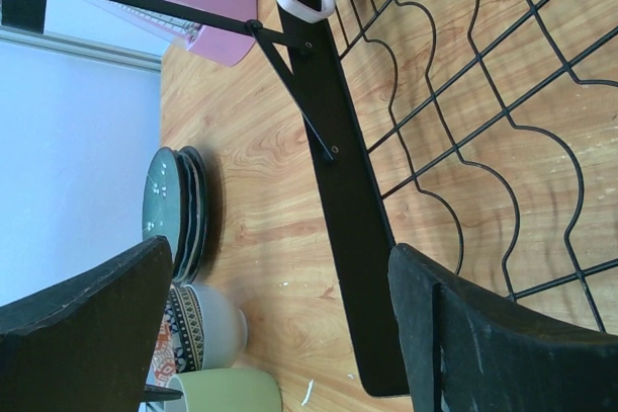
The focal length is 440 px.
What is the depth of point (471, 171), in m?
0.27
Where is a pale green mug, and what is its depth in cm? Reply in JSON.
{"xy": [227, 408], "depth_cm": 40.6}
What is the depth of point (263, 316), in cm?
48.8
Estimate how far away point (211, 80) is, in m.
0.68
